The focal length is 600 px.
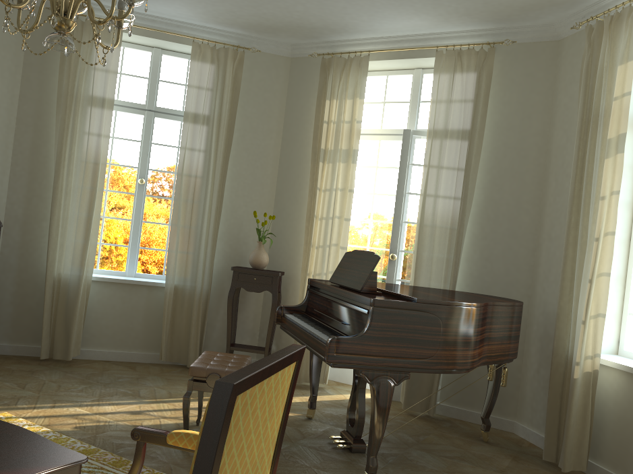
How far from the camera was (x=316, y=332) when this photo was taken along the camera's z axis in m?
4.02

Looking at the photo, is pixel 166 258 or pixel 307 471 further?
pixel 166 258

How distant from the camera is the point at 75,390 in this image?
4.98m

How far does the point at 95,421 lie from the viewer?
425cm

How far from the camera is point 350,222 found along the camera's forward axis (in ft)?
19.6

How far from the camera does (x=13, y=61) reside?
230 inches

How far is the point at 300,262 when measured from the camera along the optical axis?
21.1 feet

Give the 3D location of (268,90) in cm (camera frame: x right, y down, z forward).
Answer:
(-53, -162, 662)

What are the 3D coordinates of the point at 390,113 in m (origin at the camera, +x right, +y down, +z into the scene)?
(0.79, -1.32, 6.40)

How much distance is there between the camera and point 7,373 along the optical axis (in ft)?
17.2

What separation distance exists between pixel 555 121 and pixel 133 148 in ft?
14.1

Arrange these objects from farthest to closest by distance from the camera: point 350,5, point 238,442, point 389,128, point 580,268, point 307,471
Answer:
point 389,128, point 350,5, point 580,268, point 307,471, point 238,442

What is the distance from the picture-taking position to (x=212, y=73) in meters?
6.27

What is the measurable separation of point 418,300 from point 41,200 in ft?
13.8

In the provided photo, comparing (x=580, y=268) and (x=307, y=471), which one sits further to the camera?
(x=580, y=268)

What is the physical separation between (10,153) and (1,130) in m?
0.23

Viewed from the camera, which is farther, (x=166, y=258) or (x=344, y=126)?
(x=166, y=258)

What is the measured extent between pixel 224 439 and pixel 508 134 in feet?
15.5

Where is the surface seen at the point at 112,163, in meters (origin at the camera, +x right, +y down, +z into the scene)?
(-2.21, -0.79, 6.48)

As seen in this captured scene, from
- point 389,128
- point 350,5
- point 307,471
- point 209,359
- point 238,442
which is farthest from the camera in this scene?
point 389,128

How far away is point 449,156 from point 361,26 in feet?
5.07

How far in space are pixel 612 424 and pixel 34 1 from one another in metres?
4.40

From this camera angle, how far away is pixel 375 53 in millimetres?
6180
